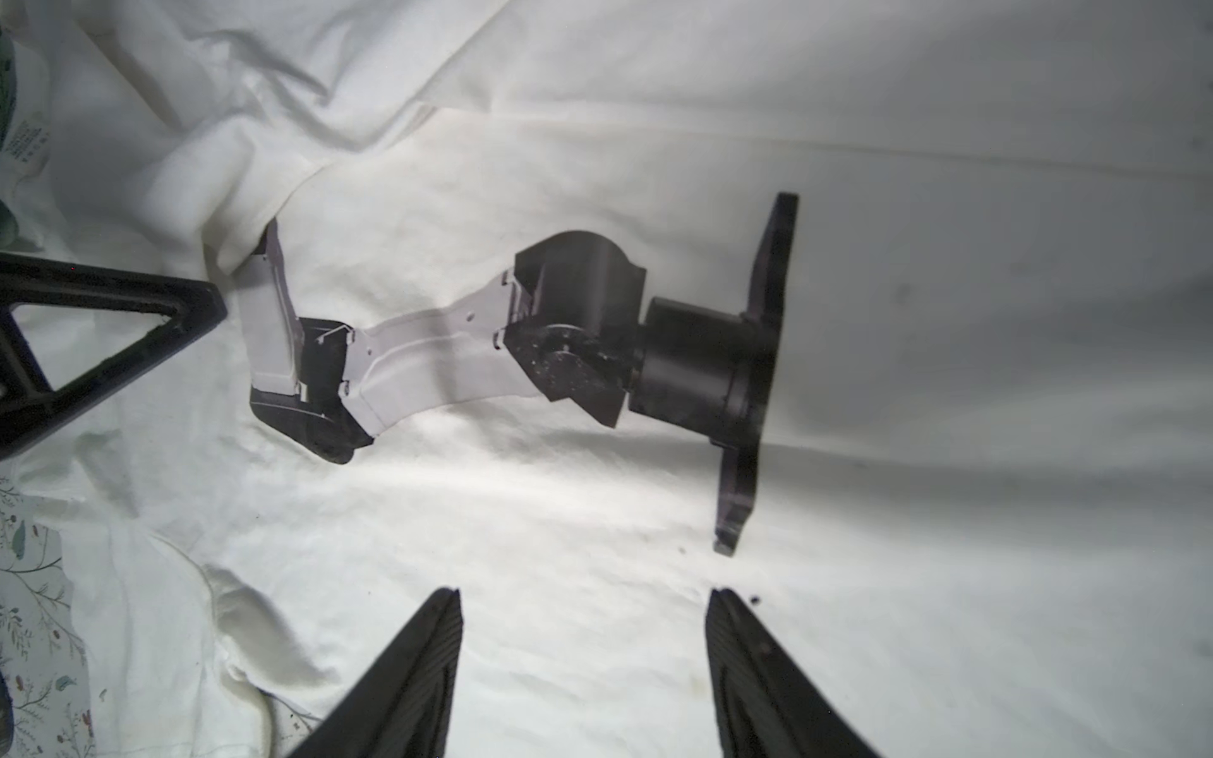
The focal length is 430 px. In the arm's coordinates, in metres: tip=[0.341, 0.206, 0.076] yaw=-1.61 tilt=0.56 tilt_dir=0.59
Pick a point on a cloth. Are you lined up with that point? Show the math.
Cloth: at (975, 564)
Going straight down, the gripper lands at: (641, 515)
Gap right in the image ≈ 0.096 m
Gap up in the image ≈ -0.003 m
Image right, in the arm's axes = (cos(yaw), sin(yaw)) = (cos(-1.61), sin(-1.61)) = (-0.039, -0.999)
Image up, in the arm's axes = (-sin(yaw), cos(yaw)) = (0.999, -0.039)
Move = gap right × image right + gap up × image up = 0.096 × (-0.039, -0.999) + (-0.003) × (0.999, -0.039) = (-0.007, -0.096) m
New position = tip + move = (0.341, 0.206) + (-0.007, -0.096) = (0.334, 0.110) m
Length of the move = √((-0.007)² + (-0.096)²) = 0.096 m
Lined up (within 0.02 m)? 0.096 ≥ 0.02, so no
